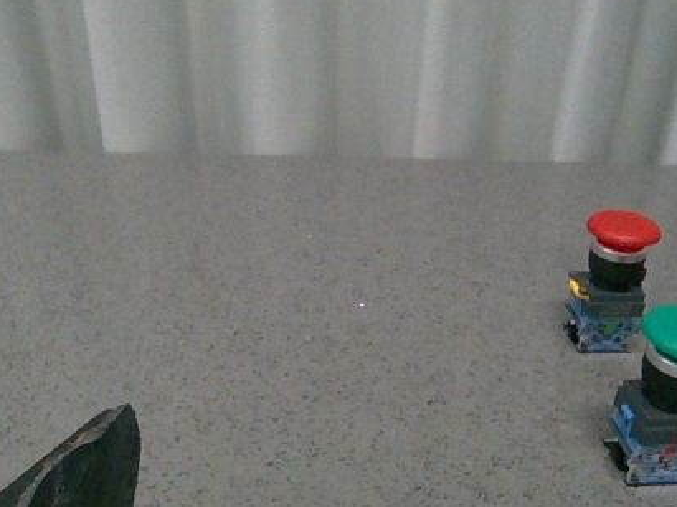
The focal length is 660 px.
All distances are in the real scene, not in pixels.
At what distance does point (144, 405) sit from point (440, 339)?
170mm

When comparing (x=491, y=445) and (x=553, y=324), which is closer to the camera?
(x=491, y=445)

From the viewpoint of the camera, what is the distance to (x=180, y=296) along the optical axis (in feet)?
1.407

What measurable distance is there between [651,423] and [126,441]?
24.3cm

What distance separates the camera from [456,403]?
13.21 inches

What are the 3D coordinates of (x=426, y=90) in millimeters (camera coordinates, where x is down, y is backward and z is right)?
(-159, -651, 86)

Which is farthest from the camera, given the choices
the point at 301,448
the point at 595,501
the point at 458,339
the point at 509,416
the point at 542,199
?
the point at 542,199

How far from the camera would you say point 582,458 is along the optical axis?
0.989 ft

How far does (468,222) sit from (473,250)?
5.4cm

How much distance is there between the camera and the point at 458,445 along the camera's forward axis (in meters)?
0.308

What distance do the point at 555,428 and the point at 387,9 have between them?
45.1cm

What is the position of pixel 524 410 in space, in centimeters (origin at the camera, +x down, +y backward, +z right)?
(8.0, -33.1, 9.4)

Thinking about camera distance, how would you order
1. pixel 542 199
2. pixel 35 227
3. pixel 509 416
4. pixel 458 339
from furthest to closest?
pixel 542 199 → pixel 35 227 → pixel 458 339 → pixel 509 416

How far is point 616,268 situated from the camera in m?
0.352

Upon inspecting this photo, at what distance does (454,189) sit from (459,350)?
0.264 m

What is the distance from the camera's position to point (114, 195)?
58.7 cm

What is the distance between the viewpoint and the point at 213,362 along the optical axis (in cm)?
36.4

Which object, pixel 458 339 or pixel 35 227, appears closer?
pixel 458 339

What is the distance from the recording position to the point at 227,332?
391mm

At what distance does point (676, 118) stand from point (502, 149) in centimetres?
17.3

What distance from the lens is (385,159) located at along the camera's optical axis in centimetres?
69.0

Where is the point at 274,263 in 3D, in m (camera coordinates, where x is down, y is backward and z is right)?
(0.007, -0.471, -0.045)

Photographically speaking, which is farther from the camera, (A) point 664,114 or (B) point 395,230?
(A) point 664,114
